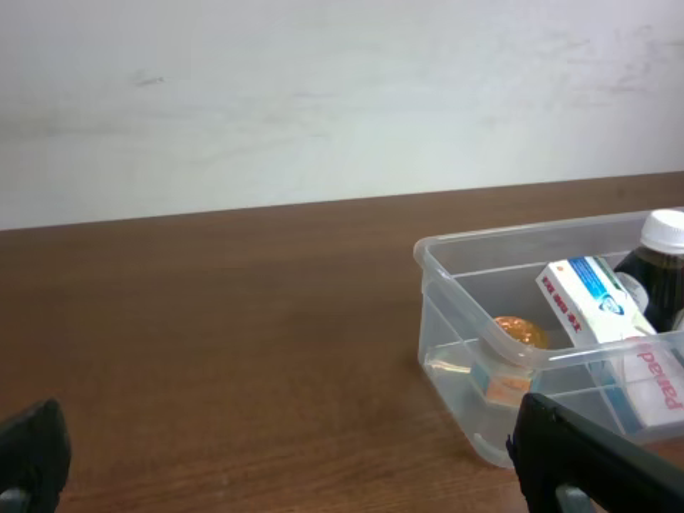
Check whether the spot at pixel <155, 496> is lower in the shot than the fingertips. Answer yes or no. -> Yes
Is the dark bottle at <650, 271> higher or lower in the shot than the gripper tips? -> Higher
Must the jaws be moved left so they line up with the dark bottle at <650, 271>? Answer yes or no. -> No
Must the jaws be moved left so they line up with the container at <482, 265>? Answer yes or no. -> No
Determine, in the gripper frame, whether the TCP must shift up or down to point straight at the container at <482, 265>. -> Down
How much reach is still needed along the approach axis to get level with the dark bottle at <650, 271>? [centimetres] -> Around 22.0 centimetres
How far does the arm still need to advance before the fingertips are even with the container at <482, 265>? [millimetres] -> Around 230 millimetres
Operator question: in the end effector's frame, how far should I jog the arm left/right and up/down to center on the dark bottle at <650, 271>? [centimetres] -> 25.5 centimetres to the right; 8.1 centimetres down
